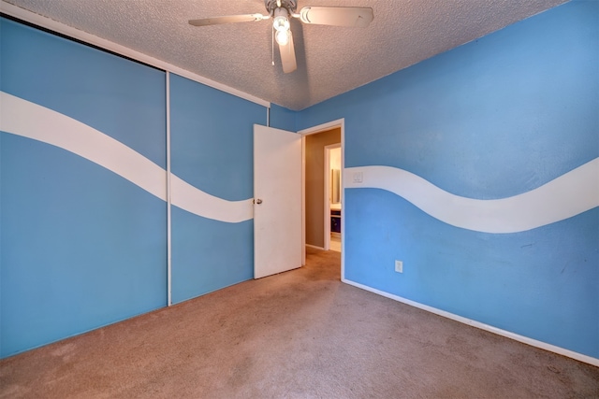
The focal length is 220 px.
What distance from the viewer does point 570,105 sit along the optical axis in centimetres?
149

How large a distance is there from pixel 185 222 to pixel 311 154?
2821mm

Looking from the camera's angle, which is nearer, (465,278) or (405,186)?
(465,278)

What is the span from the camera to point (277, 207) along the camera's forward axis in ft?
9.95

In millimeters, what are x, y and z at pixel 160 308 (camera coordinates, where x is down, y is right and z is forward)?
(1070, -1358, 2135)

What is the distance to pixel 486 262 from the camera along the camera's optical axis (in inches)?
71.3

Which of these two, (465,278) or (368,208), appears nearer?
(465,278)

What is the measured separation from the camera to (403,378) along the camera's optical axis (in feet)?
4.34

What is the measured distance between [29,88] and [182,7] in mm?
1240

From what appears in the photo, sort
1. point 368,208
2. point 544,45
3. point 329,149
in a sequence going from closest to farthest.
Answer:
point 544,45 < point 368,208 < point 329,149

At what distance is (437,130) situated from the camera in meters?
2.06

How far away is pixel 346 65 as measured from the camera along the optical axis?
217 centimetres

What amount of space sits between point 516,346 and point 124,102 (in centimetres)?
371

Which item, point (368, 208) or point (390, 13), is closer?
point (390, 13)

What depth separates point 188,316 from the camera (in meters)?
2.01

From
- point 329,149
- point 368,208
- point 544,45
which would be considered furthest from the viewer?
point 329,149

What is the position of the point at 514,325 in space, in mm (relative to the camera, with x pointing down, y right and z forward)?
(975, 1658, 1687)

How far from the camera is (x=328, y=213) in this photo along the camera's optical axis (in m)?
4.30

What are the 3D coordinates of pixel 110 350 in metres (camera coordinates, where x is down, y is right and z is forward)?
(1.09, -1.35, 1.57)

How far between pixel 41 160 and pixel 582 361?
4.00m

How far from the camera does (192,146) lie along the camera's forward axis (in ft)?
7.73

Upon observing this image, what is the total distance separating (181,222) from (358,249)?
6.59ft

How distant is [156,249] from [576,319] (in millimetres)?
3330
